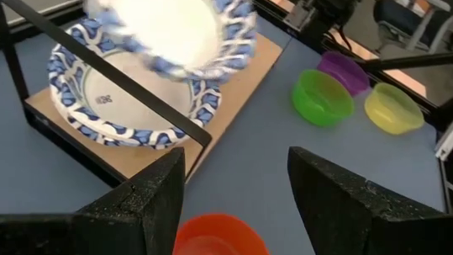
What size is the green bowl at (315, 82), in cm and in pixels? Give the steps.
Real size ≈ 11.0 cm
Edge pixels: (299, 77), (341, 120)
Size in pixels = √((341 - 299)² + (120 - 77)²) = 60 px
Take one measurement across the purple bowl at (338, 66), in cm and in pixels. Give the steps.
Real size ≈ 12.1 cm
Edge pixels: (322, 55), (366, 89)
Size in pixels = √((366 - 322)² + (89 - 55)²) = 56 px
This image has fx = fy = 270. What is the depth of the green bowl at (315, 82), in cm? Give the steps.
Distance = focal length × real size / size in pixels = 270 × 11.0 / 60 = 49.5 cm
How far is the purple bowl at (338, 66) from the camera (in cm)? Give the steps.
Distance = focal length × real size / size in pixels = 270 × 12.1 / 56 = 58.3 cm
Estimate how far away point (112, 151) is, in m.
0.299
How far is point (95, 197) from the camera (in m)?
0.309
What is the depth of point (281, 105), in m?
0.520
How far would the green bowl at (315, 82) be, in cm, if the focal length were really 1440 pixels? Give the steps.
Distance = focal length × real size / size in pixels = 1440 × 11.0 / 60 = 264.0 cm
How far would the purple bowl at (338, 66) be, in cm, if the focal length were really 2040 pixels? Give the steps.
Distance = focal length × real size / size in pixels = 2040 × 12.1 / 56 = 440.8 cm
